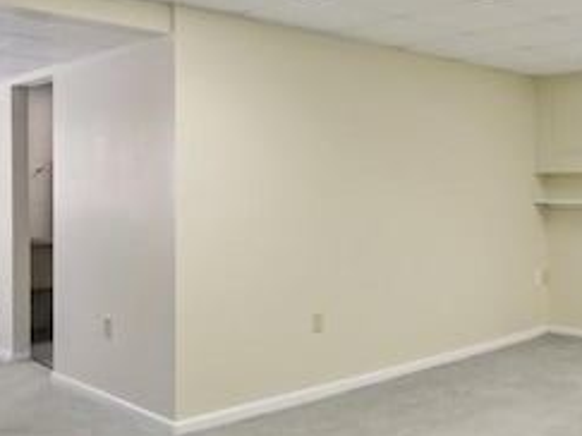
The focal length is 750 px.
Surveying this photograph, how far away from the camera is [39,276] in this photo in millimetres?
7792

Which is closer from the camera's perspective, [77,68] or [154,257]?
[154,257]

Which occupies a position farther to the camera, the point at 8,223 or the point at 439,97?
the point at 8,223

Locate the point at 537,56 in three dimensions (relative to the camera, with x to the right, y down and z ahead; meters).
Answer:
(1.78, -1.18, 5.19)

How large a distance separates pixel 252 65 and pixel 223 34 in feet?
0.80

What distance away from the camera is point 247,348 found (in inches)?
176

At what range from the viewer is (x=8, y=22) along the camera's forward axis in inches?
163

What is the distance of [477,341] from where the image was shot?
18.8 feet

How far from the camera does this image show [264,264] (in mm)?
4539

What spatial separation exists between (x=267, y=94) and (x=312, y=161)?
50 centimetres

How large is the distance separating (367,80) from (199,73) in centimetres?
123

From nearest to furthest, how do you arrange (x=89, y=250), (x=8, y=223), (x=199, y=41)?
1. (x=199, y=41)
2. (x=89, y=250)
3. (x=8, y=223)

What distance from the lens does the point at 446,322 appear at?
5.51 metres

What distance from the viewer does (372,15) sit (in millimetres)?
4178

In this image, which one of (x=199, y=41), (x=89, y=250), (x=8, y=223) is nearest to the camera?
(x=199, y=41)

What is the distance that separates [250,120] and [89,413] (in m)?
1.91

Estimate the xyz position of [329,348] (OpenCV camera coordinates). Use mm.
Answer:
(262, 817, 4809)

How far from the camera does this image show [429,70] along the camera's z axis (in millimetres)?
5366

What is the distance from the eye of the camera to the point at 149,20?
4.11 meters

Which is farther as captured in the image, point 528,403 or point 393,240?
point 393,240

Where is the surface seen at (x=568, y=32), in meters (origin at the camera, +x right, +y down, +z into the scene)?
(1.71, -1.15, 4.38)

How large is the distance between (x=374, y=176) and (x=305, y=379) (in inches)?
54.9

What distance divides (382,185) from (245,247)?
114 cm
